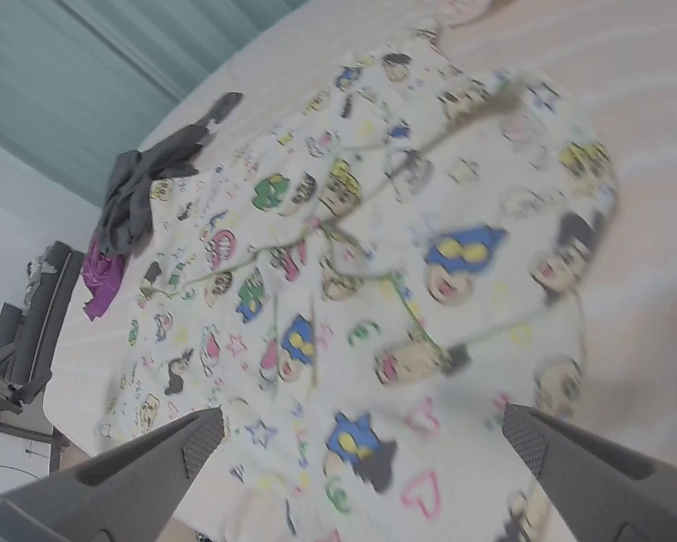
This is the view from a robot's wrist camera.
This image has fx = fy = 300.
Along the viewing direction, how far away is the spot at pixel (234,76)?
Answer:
It's 31.8 inches away.
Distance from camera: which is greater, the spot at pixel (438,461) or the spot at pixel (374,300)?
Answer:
The spot at pixel (374,300) is more distant.
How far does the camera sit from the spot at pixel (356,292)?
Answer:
Depth: 8.4 inches.
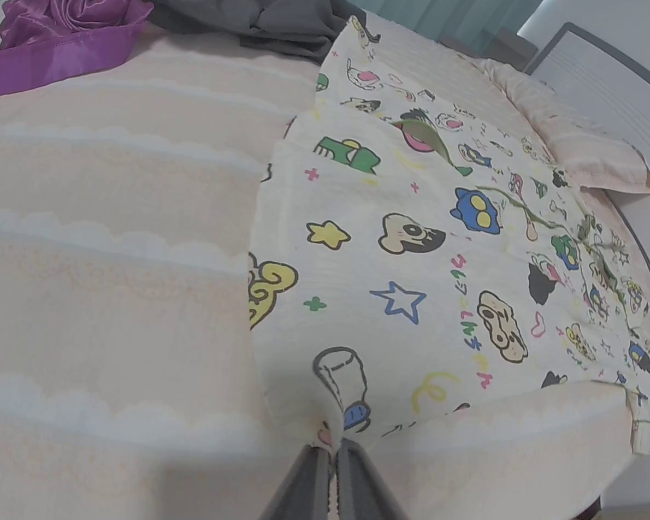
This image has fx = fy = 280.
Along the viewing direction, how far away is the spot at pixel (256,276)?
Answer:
It's 4.9 inches away.
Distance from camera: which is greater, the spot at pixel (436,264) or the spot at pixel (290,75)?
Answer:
The spot at pixel (290,75) is more distant.
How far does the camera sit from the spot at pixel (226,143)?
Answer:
Depth: 7.0 inches.
